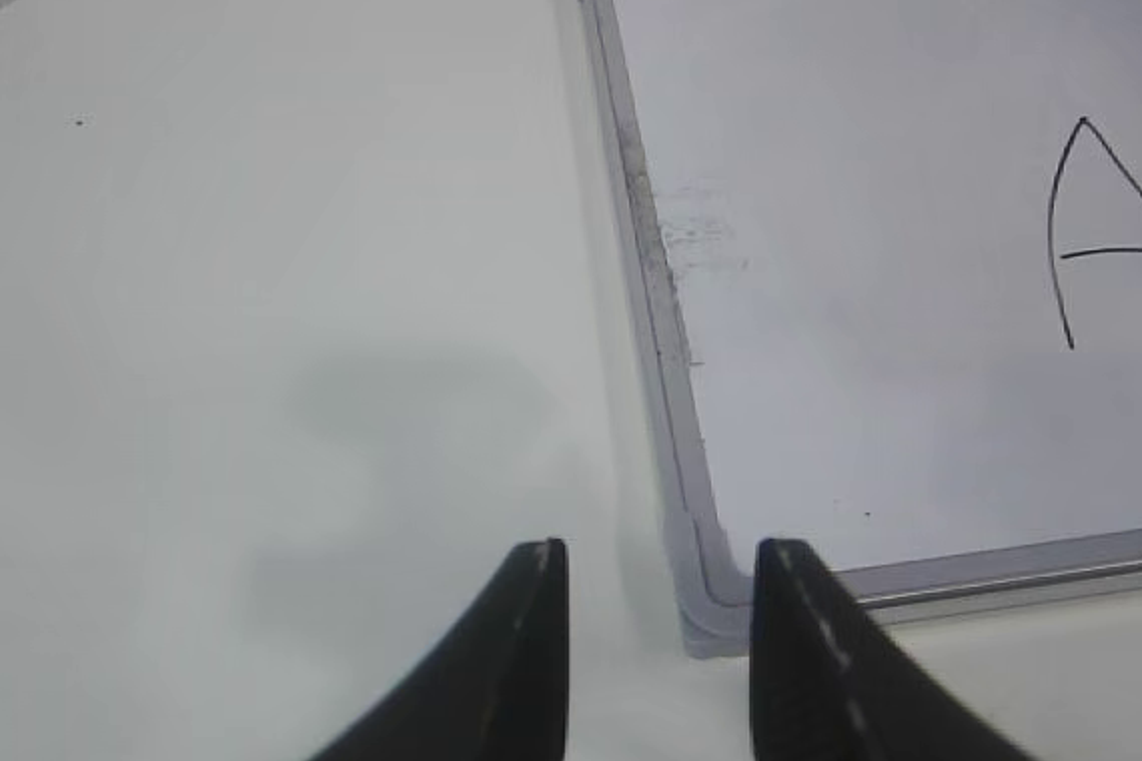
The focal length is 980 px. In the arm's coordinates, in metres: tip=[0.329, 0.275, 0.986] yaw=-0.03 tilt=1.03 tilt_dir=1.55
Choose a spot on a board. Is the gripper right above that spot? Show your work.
Board: pixel (958, 159)
Spot straight below the gripper: below the image
Offset right in the image ≈ 0.134 m
Offset up in the image ≈ 0.292 m
Image right, in the arm's axes = (cos(yaw), sin(yaw)) = (cos(-0.03), sin(-0.03)) = (1.000, -0.030)
Image up, in the arm's axes = (-sin(yaw), cos(yaw)) = (0.030, 1.000)
Move = offset right * image right + offset up * image up = 0.134 * (1.000, -0.030) + 0.292 * (0.030, 1.000) = (0.143, 0.288) m
New position = tip + move = (0.329, 0.275) + (0.143, 0.288) = (0.472, 0.563) m
Length of the move = sqrt(0.143^2 + 0.288^2) = 0.322 m
Lined up (within 0.02 m)? 0.322 >= 0.02, so no
